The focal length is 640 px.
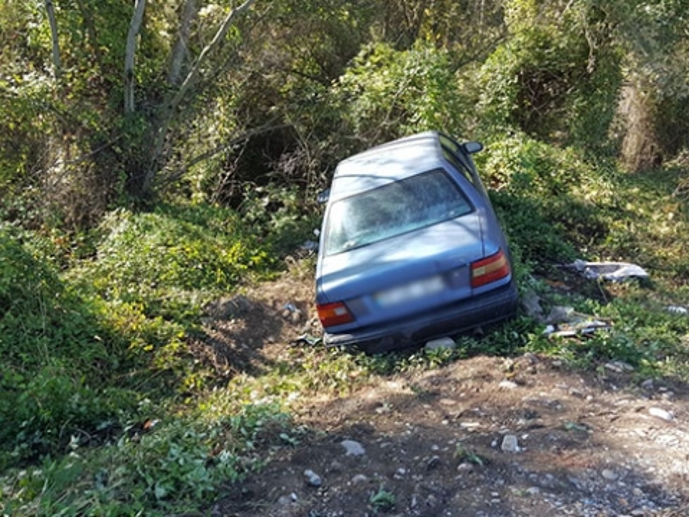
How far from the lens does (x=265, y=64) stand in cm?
1046

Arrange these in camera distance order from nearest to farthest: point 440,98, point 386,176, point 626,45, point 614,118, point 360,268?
1. point 360,268
2. point 386,176
3. point 440,98
4. point 626,45
5. point 614,118

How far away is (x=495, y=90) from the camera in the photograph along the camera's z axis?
11831mm

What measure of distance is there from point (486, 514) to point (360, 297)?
7.29 feet

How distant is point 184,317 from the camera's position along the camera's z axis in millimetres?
6212

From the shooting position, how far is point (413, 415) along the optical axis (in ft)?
13.7

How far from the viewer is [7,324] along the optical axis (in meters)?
5.23

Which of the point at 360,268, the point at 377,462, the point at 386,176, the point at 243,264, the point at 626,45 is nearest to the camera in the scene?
the point at 377,462

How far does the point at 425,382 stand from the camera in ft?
15.4

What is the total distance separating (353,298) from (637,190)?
7.23m

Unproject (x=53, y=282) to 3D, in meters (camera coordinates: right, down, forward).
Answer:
(-2.67, 0.22, 5.75)

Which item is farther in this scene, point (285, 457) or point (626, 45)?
point (626, 45)

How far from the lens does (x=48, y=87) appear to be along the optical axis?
7.75m

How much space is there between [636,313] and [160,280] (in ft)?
15.5

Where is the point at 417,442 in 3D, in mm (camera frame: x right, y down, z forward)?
(425, 1071, 3719)

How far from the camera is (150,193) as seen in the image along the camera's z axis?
9.01 metres

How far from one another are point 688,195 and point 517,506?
9.27 metres

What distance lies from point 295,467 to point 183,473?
1.99 ft

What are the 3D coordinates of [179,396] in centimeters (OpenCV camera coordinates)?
(-134, 112, 512)

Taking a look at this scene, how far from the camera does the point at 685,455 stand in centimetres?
344

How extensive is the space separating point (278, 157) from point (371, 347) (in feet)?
21.3

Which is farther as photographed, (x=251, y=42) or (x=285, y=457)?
(x=251, y=42)

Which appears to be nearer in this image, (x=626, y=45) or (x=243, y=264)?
(x=243, y=264)
